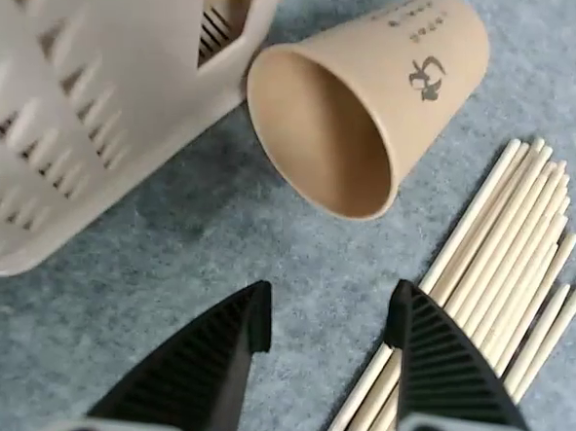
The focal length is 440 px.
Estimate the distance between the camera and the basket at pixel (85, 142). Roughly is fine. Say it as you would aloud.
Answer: five inches
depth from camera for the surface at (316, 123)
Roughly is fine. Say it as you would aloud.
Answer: eight inches
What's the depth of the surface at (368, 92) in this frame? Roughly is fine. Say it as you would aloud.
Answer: six inches
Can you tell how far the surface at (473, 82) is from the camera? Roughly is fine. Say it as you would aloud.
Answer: seven inches
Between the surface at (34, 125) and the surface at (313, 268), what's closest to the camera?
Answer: the surface at (34, 125)
